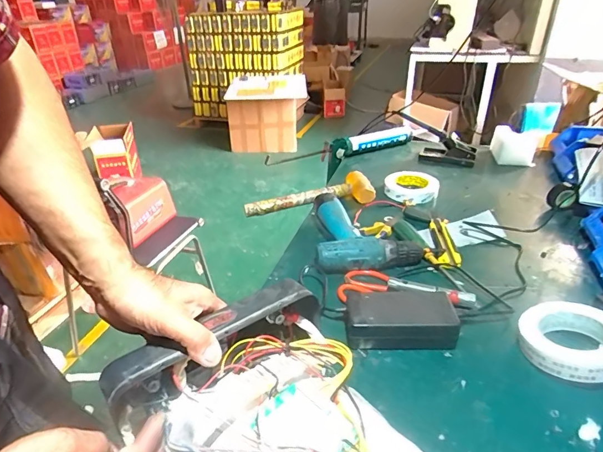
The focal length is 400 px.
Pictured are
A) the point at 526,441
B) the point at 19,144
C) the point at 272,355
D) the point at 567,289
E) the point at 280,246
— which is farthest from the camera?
the point at 280,246

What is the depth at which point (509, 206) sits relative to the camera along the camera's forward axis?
962 mm

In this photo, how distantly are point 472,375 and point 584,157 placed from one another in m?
0.687

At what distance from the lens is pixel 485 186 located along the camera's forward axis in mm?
1032

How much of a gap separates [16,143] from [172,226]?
1.166 meters

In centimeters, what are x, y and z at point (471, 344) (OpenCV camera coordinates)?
(24.0, 16.8, 57.7)

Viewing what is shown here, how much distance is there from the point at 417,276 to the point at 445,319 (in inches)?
6.74

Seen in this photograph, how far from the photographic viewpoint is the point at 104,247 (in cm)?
36.0

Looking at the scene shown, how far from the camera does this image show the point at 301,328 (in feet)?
1.550

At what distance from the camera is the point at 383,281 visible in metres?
0.696

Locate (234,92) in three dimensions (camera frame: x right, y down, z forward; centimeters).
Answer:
(-47.3, -92.7, 277.8)

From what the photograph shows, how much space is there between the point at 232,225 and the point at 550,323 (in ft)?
5.923

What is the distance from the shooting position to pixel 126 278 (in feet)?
1.192

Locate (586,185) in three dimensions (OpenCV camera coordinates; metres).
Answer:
(0.580, -0.082, 0.841)

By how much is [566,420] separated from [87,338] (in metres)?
1.634

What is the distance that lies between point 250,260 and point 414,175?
1219mm

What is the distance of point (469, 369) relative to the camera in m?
0.542

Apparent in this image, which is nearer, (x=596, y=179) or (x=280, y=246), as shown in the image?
(x=596, y=179)

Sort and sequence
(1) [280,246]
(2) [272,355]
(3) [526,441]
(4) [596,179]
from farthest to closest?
(1) [280,246]
(4) [596,179]
(3) [526,441]
(2) [272,355]

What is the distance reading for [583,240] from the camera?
80.9cm

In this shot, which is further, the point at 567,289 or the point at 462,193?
the point at 462,193

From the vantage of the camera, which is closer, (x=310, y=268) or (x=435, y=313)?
(x=435, y=313)

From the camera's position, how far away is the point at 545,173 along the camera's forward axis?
110.5 centimetres
